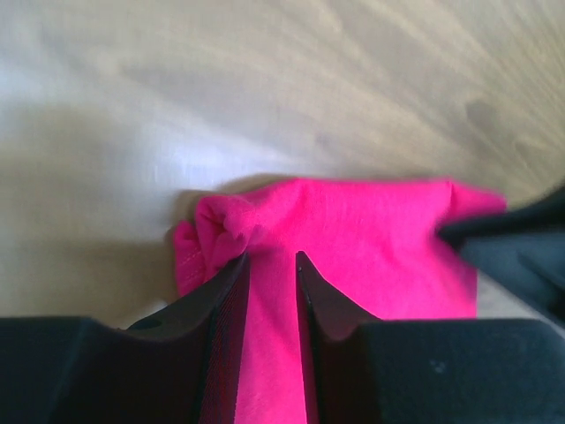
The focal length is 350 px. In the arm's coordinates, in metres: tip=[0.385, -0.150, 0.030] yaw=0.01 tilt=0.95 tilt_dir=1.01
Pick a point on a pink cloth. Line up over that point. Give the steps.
Pink cloth: at (373, 225)
Where the gripper would land: (260, 250)
Gap right in the picture: about 0.076 m
Gap up in the picture: about 0.004 m
Picture right, in the arm's axes = (cos(yaw), sin(yaw)) = (cos(0.01), sin(0.01)) = (1.000, 0.010)
Picture up, in the arm's axes = (-sin(yaw), cos(yaw)) = (-0.010, 1.000)
Move = gap right * picture right + gap up * picture up = 0.076 * (1.000, 0.010) + 0.004 * (-0.010, 1.000) = (0.076, 0.005) m
Target = tip + move = (0.385, -0.150) + (0.076, 0.005) = (0.461, -0.145) m
Length of the move = sqrt(0.076^2 + 0.005^2) = 0.076 m
Lined up to begin with (within 0.02 m)? 0.076 >= 0.02, so no
